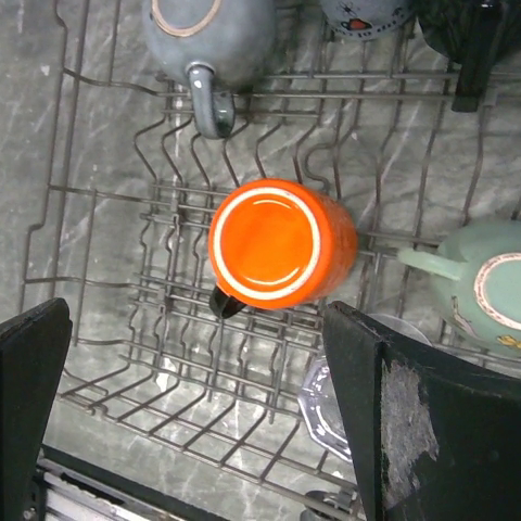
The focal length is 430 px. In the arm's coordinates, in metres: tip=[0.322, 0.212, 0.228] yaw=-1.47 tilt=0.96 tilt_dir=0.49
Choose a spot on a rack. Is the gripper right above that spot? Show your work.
Rack: at (64, 195)
Going straight down, the gripper lands at: (303, 283)
Error right in the image: about -0.291 m
Error up in the image: about 0.077 m
Image right, in the arm's axes = (cos(yaw), sin(yaw)) = (cos(-1.47), sin(-1.47)) = (0.101, -0.995)
Image up, in the arm's axes = (-sin(yaw), cos(yaw)) = (0.995, 0.101)
Move = error right * image right + error up * image up = -0.291 * (0.101, -0.995) + 0.077 * (0.995, 0.101) = (0.047, 0.297) m
New position = tip + move = (0.322, 0.212) + (0.047, 0.297) = (0.369, 0.509) m
Length of the move = sqrt(0.047^2 + 0.297^2) = 0.301 m
Lined up (within 0.02 m)? 0.301 >= 0.02, so no
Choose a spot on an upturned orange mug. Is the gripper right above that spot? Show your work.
Upturned orange mug: at (282, 242)
Going straight down, the gripper lands at: (303, 283)
Error right in the image: about -0.015 m
Error up in the image: about 0.025 m
Image right, in the arm's axes = (cos(yaw), sin(yaw)) = (cos(-1.47), sin(-1.47)) = (0.101, -0.995)
Image up, in the arm's axes = (-sin(yaw), cos(yaw)) = (0.995, 0.101)
Move = error right * image right + error up * image up = -0.015 * (0.101, -0.995) + 0.025 * (0.995, 0.101) = (0.023, 0.017) m
New position = tip + move = (0.322, 0.212) + (0.023, 0.017) = (0.345, 0.229) m
Length of the move = sqrt(0.023^2 + 0.017^2) = 0.029 m
Lined up (within 0.02 m)? 0.029 >= 0.02, so no
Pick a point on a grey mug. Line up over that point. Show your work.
Grey mug: at (211, 27)
Going straight down, the gripper lands at: (303, 283)
Error right in the image: about -0.062 m
Error up in the image: about 0.165 m
Image right, in the arm's axes = (cos(yaw), sin(yaw)) = (cos(-1.47), sin(-1.47)) = (0.101, -0.995)
Image up, in the arm's axes = (-sin(yaw), cos(yaw)) = (0.995, 0.101)
Move = error right * image right + error up * image up = -0.062 * (0.101, -0.995) + 0.165 * (0.995, 0.101) = (0.158, 0.078) m
New position = tip + move = (0.322, 0.212) + (0.158, 0.078) = (0.480, 0.290) m
Length of the move = sqrt(0.158^2 + 0.078^2) = 0.176 m
Already lined up (within 0.02 m)? 0.176 >= 0.02, so no
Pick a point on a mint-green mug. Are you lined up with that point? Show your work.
Mint-green mug: at (508, 284)
Going straight down, the gripper lands at: (303, 283)
Error right in the image: about 0.106 m
Error up in the image: about 0.002 m
Image right, in the arm's axes = (cos(yaw), sin(yaw)) = (cos(-1.47), sin(-1.47)) = (0.101, -0.995)
Image up, in the arm's axes = (-sin(yaw), cos(yaw)) = (0.995, 0.101)
Move = error right * image right + error up * image up = 0.106 * (0.101, -0.995) + 0.002 * (0.995, 0.101) = (0.013, -0.105) m
New position = tip + move = (0.322, 0.212) + (0.013, -0.105) = (0.335, 0.107) m
Length of the move = sqrt(0.013^2 + (-0.105)^2) = 0.106 m
Lined up (within 0.02 m)? 0.106 >= 0.02, so no
